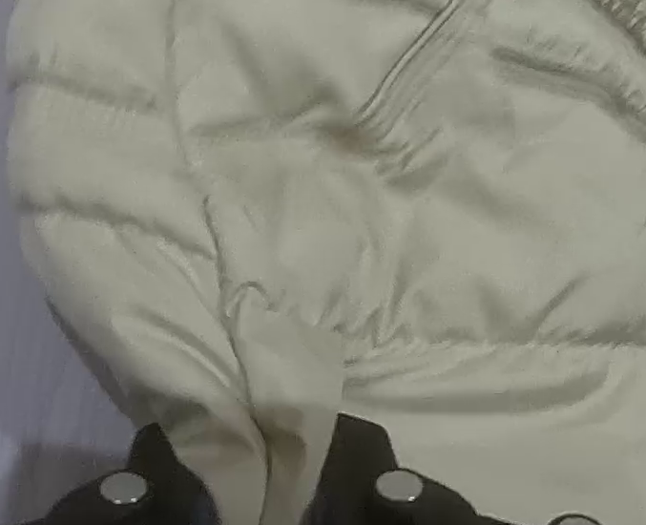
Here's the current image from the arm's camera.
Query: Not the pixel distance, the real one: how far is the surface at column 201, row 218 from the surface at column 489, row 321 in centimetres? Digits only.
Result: 9.0
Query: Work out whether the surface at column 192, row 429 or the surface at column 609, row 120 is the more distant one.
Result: surface at column 609, row 120
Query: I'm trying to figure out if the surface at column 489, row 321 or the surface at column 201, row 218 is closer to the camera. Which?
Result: surface at column 201, row 218
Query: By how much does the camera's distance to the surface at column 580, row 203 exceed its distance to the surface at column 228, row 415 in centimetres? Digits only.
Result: 9.0
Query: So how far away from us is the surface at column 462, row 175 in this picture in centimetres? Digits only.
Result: 17.5
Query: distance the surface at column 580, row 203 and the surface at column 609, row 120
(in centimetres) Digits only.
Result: 4.6
